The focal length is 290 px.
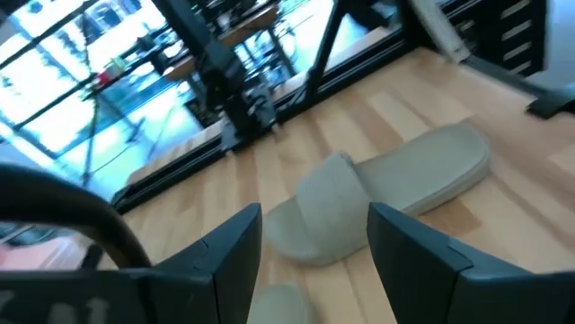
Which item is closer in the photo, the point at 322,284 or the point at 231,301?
the point at 231,301

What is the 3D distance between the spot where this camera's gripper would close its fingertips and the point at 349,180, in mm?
189

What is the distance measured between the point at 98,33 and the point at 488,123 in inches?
186.62

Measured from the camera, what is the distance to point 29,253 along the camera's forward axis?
0.268 metres

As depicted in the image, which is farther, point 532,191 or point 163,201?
point 163,201

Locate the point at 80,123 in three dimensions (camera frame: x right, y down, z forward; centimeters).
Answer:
(-308.6, -60.5, 424.9)

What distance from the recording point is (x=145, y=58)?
397.9cm

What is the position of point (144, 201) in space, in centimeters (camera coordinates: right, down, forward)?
(-32.4, 8.1, 64.6)

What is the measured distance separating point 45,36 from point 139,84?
46.77 inches

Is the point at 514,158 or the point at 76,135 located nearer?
the point at 514,158

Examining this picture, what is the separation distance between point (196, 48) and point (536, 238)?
1.685ft

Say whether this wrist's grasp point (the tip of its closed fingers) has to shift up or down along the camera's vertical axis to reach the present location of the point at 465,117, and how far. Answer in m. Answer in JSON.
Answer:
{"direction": "up", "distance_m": 0.079}

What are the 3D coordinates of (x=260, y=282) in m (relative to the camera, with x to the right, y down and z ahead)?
(-0.033, 0.137, 0.340)

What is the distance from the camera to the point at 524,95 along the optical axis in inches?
13.55

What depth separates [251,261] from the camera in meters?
0.085

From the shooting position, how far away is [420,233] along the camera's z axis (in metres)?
0.076

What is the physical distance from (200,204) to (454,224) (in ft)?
1.326

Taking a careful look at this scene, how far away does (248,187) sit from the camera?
49.2cm

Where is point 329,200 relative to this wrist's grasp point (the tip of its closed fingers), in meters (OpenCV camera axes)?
(0.031, 0.017, 0.189)

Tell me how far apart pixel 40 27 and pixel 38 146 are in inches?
64.44

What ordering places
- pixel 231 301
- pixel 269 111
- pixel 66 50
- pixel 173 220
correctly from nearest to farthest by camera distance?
pixel 231 301 → pixel 173 220 → pixel 269 111 → pixel 66 50

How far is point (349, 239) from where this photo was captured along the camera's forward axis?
29.4 cm

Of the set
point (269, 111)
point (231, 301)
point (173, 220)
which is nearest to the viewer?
point (231, 301)

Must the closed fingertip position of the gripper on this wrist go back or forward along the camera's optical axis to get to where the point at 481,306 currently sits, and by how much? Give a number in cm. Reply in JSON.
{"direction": "back", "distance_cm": 5.8}

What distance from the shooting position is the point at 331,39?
52.0cm

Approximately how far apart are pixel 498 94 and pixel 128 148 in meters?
4.350

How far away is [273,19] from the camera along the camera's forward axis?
54.27 inches
